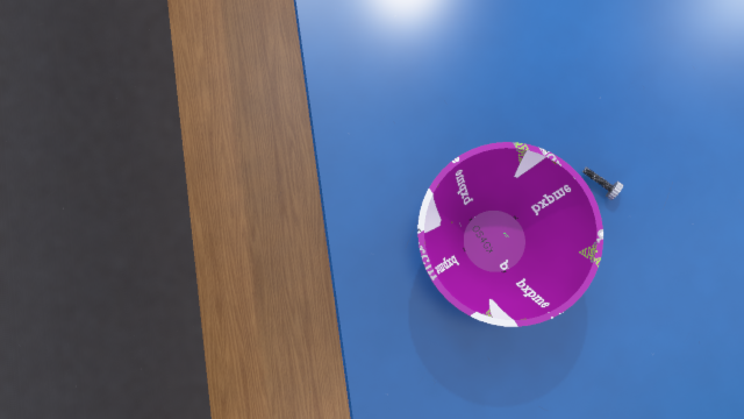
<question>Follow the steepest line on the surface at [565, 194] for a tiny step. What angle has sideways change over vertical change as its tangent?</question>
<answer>Approximately 26 deg.</answer>
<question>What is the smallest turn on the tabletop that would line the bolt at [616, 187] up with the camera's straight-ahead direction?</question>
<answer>Approximately 53 deg.</answer>
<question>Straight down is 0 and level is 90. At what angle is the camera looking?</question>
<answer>Approximately 9 deg.</answer>
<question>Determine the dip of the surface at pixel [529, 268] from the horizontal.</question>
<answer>Approximately 51 deg.</answer>
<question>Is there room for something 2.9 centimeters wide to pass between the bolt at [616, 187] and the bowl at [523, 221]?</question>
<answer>Yep.</answer>
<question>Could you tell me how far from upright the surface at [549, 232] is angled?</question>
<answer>Approximately 37 deg.</answer>
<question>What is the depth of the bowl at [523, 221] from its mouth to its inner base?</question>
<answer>Approximately 5.6 centimeters.</answer>
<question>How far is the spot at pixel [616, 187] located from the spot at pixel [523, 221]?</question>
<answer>Approximately 7.2 centimeters.</answer>
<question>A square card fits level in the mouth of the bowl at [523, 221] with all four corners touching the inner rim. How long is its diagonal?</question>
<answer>Approximately 11.4 centimeters.</answer>
